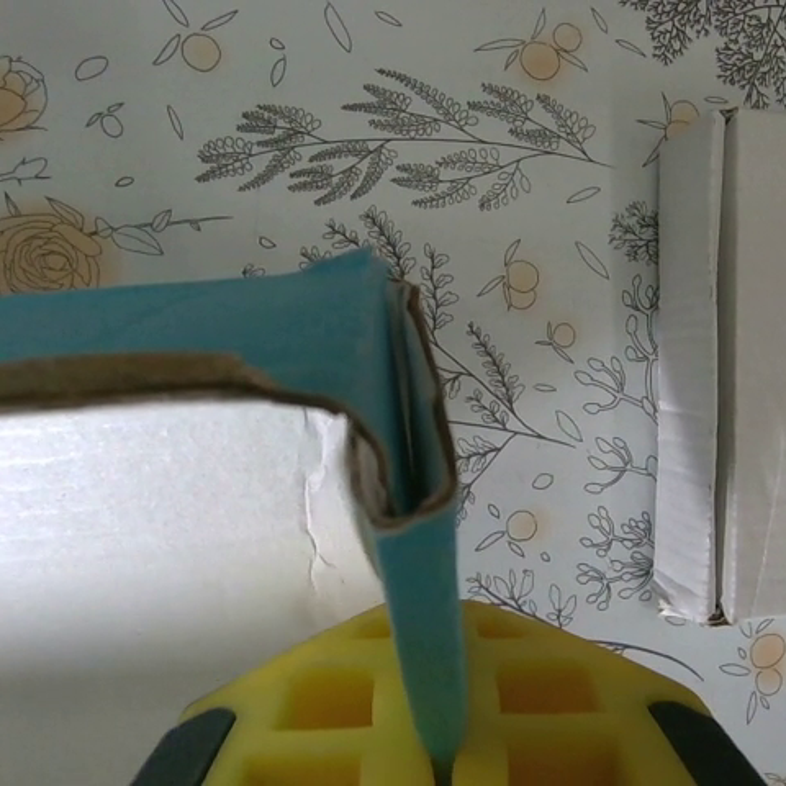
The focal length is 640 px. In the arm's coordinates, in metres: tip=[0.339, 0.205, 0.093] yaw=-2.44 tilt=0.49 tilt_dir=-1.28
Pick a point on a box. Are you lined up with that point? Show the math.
Box: at (102, 555)
Where the gripper would land: (375, 528)
Offset right in the image ≈ -0.059 m
Offset up in the image ≈ 0.004 m
Image right, in the arm's axes = (cos(yaw), sin(yaw)) = (cos(-2.44), sin(-2.44)) = (-0.764, -0.645)
Image up, in the arm's axes = (-sin(yaw), cos(yaw)) = (0.645, -0.764)
Move = offset right × image right + offset up × image up = -0.059 × (-0.764, -0.645) + 0.004 × (0.645, -0.764) = (0.048, 0.035) m
New position = tip + move = (0.339, 0.205) + (0.048, 0.035) = (0.387, 0.240) m
Length of the move = √(0.048² + 0.035²) = 0.059 m
Lined up (within 0.02 m)? 0.059 ≥ 0.02, so no
